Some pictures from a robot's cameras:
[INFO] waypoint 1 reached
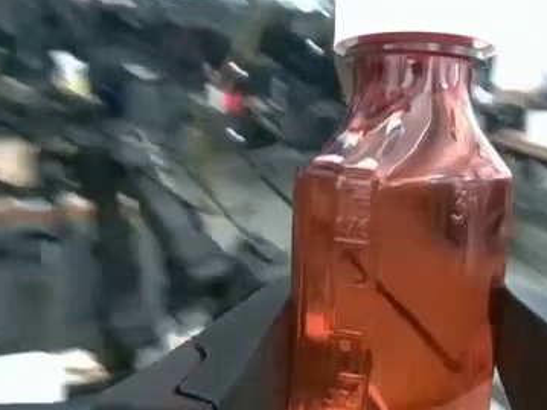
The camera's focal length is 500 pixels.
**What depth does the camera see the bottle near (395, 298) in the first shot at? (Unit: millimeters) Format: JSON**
{"result_mm": 85}

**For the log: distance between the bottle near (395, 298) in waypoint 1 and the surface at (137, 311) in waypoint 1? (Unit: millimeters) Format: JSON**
{"result_mm": 712}

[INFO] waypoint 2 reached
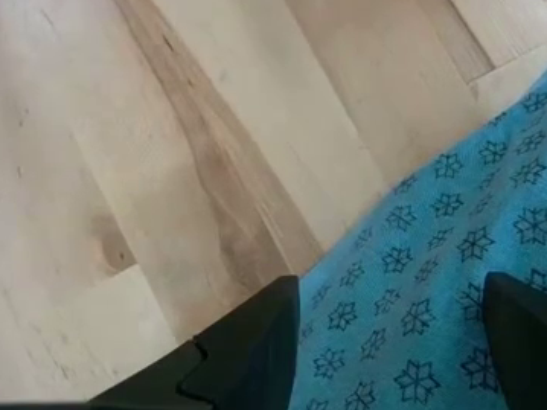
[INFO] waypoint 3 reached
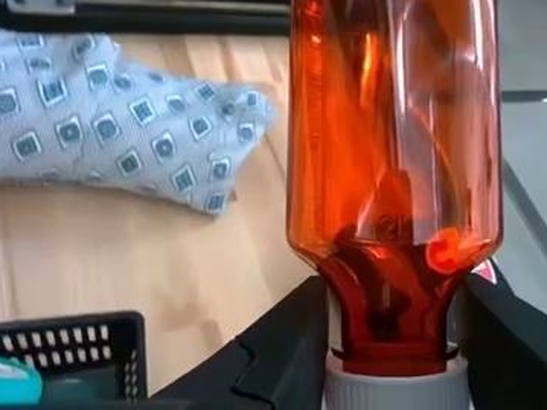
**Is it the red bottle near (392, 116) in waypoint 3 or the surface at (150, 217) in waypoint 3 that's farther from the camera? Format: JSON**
{"result": "surface at (150, 217) in waypoint 3"}

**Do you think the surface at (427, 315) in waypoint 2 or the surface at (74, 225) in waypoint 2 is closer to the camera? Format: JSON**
{"result": "surface at (427, 315) in waypoint 2"}

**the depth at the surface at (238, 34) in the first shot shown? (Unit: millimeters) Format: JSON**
{"result_mm": 3783}

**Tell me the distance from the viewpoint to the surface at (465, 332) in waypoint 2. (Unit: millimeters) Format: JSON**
{"result_mm": 101}

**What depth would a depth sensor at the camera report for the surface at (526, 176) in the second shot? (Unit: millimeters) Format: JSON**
{"result_mm": 113}

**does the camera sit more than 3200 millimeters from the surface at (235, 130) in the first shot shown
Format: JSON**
{"result": true}

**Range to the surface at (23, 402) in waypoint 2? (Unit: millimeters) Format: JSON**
{"result_mm": 175}

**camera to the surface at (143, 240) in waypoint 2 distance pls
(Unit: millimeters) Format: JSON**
{"result_mm": 179}

